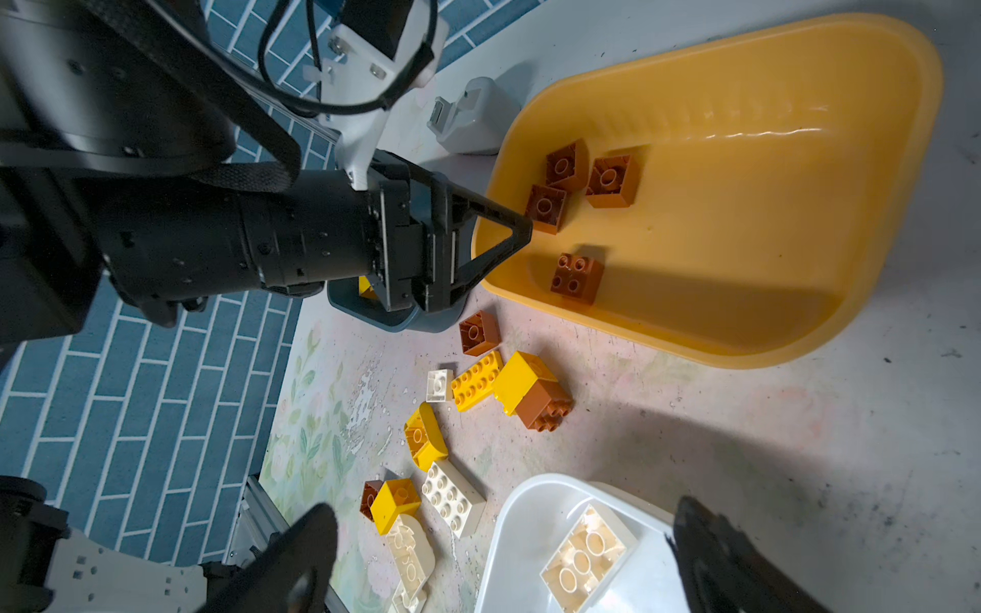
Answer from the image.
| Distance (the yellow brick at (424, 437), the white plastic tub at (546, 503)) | 6 inches |
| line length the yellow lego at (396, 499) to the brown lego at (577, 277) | 11 inches |
